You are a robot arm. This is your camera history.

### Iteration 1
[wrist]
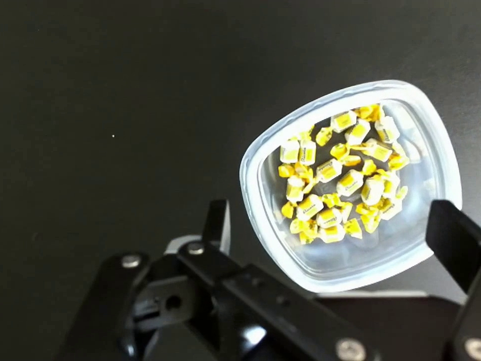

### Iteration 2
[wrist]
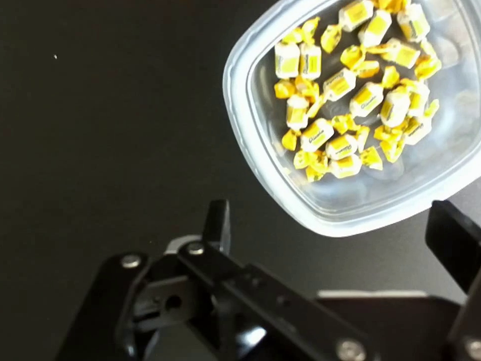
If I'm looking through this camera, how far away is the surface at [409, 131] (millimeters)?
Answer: 279
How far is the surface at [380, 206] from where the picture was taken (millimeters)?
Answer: 282
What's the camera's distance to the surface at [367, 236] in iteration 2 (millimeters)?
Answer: 342
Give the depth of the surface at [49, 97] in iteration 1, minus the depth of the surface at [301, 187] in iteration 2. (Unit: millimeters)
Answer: 50
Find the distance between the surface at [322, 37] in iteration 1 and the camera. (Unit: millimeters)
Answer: 321
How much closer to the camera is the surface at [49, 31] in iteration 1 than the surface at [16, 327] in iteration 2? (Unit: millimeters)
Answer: 51
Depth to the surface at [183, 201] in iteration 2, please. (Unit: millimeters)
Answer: 321
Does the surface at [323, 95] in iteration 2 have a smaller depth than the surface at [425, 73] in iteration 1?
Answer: yes
